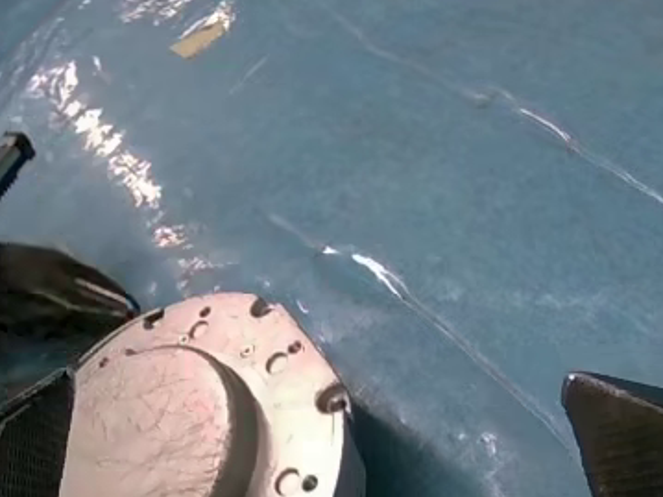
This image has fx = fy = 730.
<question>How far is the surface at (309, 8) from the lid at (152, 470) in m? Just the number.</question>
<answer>0.242</answer>
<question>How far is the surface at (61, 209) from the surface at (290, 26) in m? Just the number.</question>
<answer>0.131</answer>
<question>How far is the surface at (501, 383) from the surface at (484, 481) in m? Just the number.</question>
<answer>0.024</answer>
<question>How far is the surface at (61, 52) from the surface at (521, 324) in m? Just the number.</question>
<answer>0.371</answer>
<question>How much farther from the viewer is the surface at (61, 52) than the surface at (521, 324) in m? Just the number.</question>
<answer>0.268</answer>
